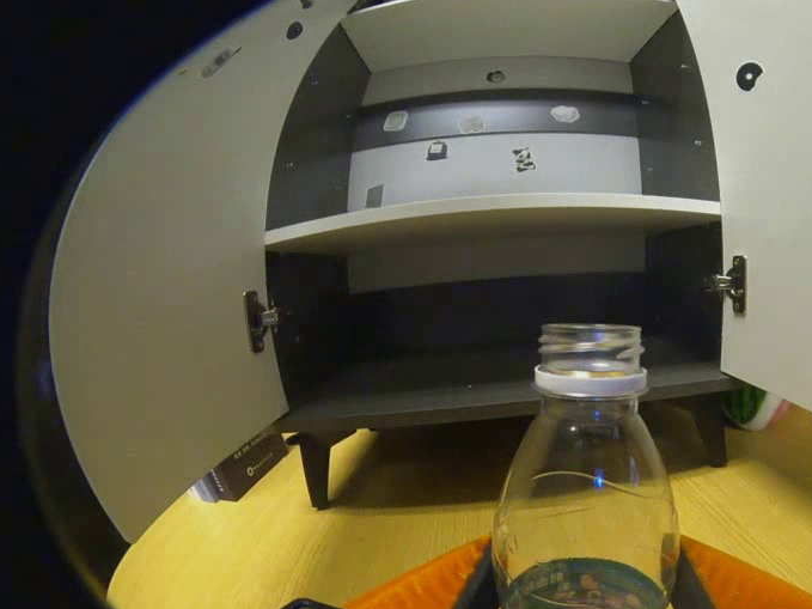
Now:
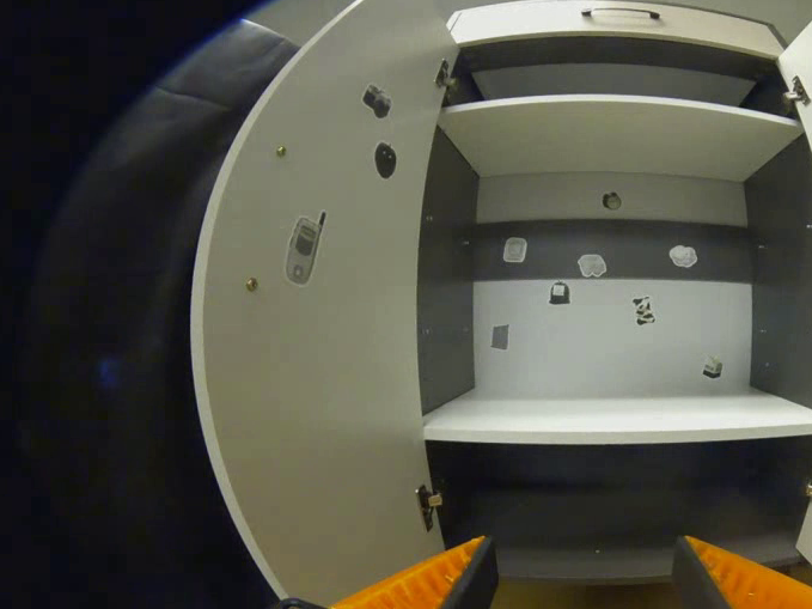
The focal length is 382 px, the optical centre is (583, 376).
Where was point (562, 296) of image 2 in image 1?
[440, 153]
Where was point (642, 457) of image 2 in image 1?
[530, 311]
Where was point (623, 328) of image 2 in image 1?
[501, 175]
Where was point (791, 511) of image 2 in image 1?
[704, 331]
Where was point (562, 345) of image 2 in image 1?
[439, 201]
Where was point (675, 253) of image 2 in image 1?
[556, 111]
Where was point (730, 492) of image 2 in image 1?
hidden
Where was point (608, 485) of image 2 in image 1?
[495, 345]
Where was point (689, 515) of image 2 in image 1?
hidden
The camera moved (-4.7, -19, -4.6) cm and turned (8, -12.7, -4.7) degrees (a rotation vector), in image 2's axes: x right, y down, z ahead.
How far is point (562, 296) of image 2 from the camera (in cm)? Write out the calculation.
Match in image 1: (440, 153)
Lens distortion: too large to triangulate
Depth by eye ≈ 62.4 cm
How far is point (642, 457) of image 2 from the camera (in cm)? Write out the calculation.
Match in image 1: (530, 311)
Lens distortion: too large to triangulate
Depth by eye ≈ 63.9 cm
